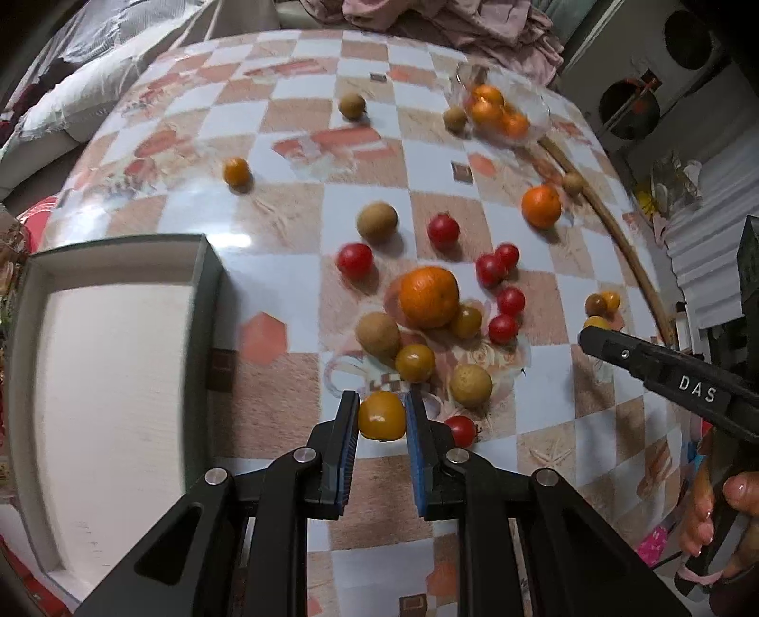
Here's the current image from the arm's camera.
### please estimate depth for the small orange fruit located at (428, 296)
0.159 meters

### Please work out how wide the small orange fruit located at (428, 296) is.
0.035 meters

